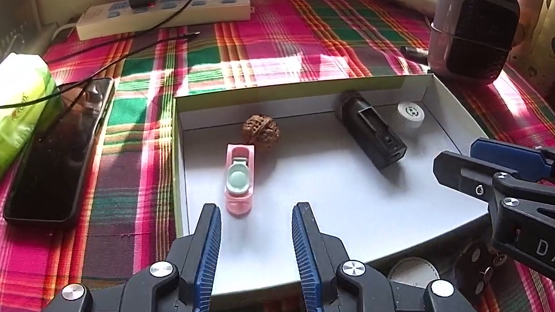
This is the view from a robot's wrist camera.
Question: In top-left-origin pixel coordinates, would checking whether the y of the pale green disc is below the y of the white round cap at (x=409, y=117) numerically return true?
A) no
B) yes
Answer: A)

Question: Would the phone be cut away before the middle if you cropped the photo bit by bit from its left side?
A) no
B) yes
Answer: B)

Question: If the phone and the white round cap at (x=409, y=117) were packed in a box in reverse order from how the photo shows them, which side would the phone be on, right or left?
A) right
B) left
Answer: A)

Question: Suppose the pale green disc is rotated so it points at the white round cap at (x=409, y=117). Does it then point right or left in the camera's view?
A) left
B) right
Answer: B)

